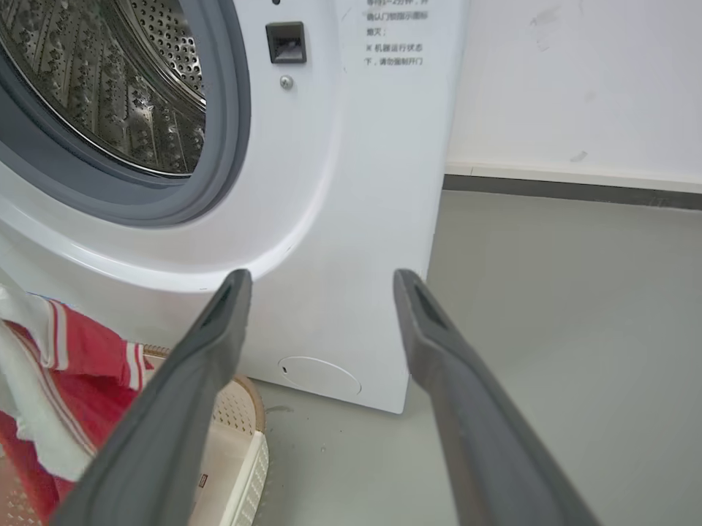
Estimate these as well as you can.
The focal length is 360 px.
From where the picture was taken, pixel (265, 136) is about 0.259 m away.
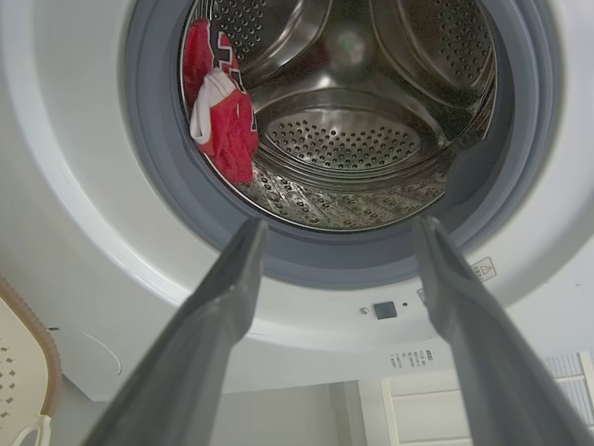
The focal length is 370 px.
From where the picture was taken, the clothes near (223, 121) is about 0.422 m away.
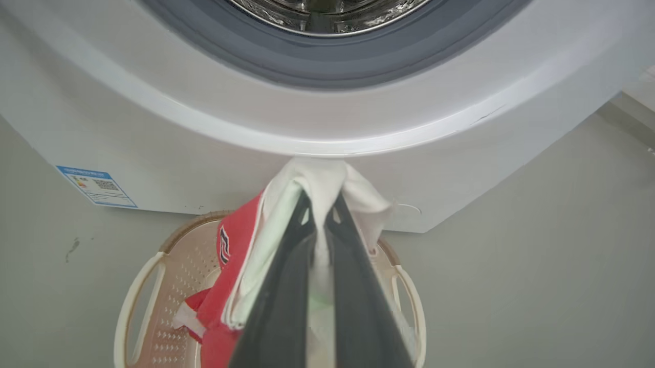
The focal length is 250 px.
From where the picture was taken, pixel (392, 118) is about 0.288 m away.
